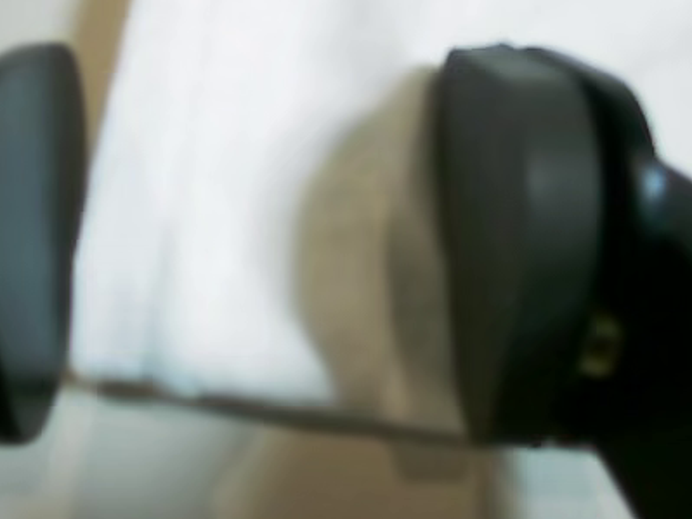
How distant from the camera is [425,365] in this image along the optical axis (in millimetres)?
125

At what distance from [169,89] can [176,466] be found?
0.167ft

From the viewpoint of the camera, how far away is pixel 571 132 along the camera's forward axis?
0.285 feet

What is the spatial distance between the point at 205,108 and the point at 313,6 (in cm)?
2.1

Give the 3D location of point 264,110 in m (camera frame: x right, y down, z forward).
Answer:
(-0.011, -0.021, 0.128)

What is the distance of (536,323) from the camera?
0.089 m

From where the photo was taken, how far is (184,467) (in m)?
0.128

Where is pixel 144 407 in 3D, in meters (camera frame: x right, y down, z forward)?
(-0.028, 0.020, 0.130)

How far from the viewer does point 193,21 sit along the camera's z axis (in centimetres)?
13.1

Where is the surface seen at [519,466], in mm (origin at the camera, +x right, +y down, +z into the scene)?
(21, 25, 121)

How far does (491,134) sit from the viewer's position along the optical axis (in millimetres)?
96

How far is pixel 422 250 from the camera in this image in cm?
12.0

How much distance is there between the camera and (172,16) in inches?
5.14

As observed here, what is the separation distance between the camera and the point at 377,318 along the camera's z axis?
0.405 ft
